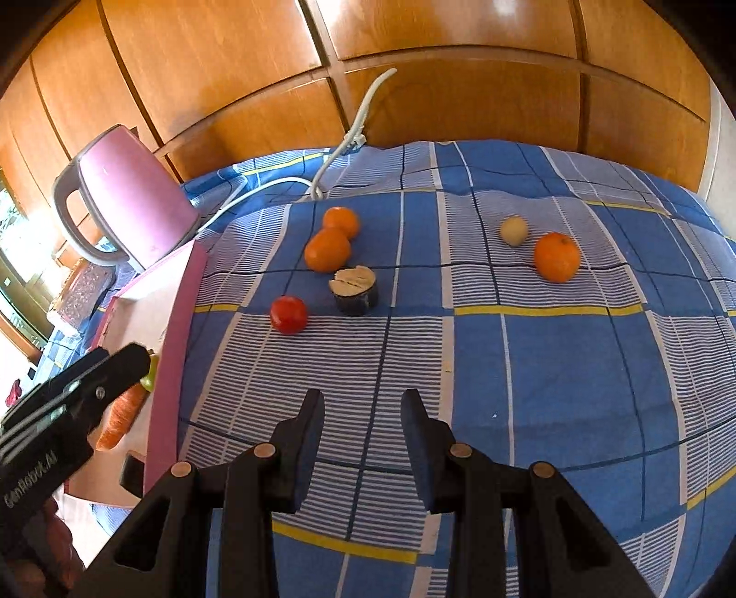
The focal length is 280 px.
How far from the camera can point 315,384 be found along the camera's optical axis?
7.03 inches

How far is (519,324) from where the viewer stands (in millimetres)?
170

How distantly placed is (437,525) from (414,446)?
6.9 cm

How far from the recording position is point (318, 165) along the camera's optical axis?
0.394 m

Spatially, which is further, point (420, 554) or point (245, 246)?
point (245, 246)

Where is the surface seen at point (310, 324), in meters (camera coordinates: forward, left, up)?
(0.212, 0.039, -0.002)

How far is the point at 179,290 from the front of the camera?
0.766 feet

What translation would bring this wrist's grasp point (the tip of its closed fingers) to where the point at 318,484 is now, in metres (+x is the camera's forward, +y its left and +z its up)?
(0.007, 0.025, -0.053)

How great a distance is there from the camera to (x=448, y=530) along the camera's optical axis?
0.107 metres

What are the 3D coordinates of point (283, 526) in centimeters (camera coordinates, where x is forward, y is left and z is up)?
(12.4, 4.4, -11.5)

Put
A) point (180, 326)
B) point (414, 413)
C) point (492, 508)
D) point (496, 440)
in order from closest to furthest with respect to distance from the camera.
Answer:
point (492, 508), point (414, 413), point (496, 440), point (180, 326)

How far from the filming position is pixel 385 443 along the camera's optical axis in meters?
0.144

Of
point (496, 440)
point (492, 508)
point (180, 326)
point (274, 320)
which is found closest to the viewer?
point (492, 508)

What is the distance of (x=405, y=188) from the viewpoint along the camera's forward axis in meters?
0.289

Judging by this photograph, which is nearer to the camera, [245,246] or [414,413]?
[414,413]

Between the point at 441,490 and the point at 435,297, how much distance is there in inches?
6.14

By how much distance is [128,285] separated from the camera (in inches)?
11.96

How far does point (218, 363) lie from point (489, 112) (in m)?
0.472

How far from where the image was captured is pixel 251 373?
19.4cm

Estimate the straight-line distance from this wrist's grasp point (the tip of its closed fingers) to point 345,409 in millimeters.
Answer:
39

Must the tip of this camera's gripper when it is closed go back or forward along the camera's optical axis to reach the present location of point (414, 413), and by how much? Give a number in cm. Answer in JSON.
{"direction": "back", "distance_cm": 3.6}

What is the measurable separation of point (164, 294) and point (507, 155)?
1.573 feet

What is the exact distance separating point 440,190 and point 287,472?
29.2cm

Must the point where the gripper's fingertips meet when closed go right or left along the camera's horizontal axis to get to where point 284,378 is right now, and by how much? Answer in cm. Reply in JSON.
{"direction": "left", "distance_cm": 5.4}

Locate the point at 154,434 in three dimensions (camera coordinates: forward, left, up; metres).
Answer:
(0.144, 0.142, -0.077)

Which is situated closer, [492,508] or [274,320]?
[492,508]

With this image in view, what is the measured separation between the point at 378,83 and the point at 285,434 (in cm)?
29.0
